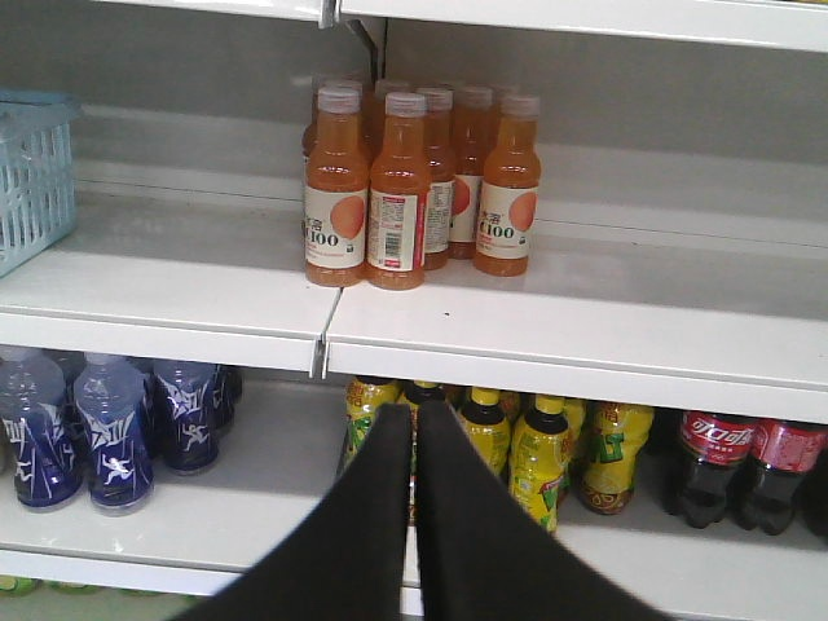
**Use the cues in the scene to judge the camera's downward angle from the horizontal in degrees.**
28

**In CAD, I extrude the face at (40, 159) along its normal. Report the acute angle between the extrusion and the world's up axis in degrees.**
85

